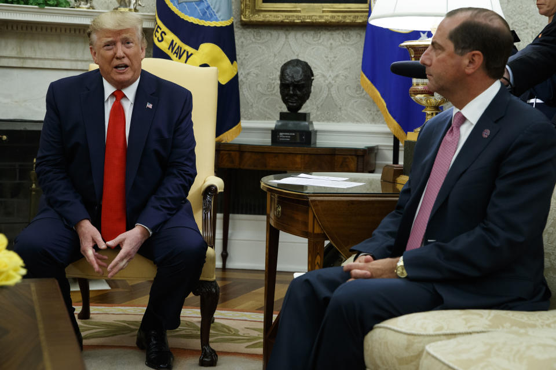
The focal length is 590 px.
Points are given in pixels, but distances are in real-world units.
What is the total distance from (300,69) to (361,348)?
253 cm

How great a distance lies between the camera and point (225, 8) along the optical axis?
3.73m

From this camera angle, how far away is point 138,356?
2477mm

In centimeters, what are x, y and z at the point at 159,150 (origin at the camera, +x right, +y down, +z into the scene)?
(-48, -14, 240)

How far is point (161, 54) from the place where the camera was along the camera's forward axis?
3740 mm

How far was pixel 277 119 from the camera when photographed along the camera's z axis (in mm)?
4152

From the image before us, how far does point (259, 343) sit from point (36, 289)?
1.39m

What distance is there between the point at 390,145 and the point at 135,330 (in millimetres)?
2132

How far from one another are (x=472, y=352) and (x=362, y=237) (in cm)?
88

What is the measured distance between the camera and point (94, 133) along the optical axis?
92.5 inches

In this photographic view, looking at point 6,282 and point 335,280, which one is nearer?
point 6,282

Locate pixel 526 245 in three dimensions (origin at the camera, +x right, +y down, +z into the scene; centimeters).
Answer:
(63, 15, 148)

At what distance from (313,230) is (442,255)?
61 cm

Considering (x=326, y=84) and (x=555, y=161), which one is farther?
(x=326, y=84)

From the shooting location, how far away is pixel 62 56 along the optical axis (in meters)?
4.03

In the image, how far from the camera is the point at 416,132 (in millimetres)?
2379

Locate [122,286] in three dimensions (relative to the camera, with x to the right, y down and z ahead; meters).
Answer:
(-0.95, 0.62, 3.58)

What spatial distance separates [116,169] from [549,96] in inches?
69.6

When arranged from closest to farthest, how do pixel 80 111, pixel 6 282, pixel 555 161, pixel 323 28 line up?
pixel 6 282 < pixel 555 161 < pixel 80 111 < pixel 323 28

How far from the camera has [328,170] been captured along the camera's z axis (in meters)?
3.57

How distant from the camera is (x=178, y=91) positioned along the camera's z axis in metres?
2.55

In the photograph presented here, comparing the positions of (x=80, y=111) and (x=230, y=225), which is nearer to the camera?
(x=80, y=111)

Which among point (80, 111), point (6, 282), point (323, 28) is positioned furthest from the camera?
point (323, 28)
